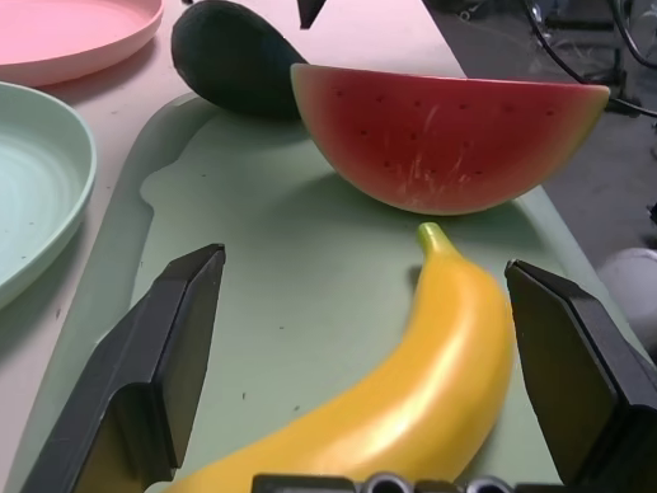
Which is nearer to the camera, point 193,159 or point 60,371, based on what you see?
point 60,371

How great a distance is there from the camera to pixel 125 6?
0.403 m

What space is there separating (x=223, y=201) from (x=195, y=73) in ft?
0.280

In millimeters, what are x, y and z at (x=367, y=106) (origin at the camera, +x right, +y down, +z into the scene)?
(17, -60, 215)

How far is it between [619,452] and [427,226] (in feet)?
0.445

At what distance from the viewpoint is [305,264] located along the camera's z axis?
0.730ft

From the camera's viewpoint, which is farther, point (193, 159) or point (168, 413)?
point (193, 159)

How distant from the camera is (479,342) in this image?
6.27 inches

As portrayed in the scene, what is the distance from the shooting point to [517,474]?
160 mm

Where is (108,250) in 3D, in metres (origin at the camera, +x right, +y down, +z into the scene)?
(-0.097, 0.002, 0.219)

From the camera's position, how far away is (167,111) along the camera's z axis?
308 millimetres

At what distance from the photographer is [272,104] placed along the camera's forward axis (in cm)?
29.1

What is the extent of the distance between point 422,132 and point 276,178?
0.276 feet

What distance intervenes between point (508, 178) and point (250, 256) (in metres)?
0.120

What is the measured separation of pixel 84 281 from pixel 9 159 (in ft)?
0.326

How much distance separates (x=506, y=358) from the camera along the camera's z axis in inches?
6.40

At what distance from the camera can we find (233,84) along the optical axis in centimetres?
28.0

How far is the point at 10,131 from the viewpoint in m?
0.267

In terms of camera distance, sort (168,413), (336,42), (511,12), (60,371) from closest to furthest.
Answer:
(168,413) → (60,371) → (336,42) → (511,12)

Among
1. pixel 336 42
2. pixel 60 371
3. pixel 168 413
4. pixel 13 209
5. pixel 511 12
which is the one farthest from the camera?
pixel 511 12

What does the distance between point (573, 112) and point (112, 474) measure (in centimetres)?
20.7

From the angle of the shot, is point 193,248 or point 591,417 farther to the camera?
point 193,248

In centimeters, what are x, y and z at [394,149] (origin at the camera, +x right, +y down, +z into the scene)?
(2.9, -4.3, 22.3)
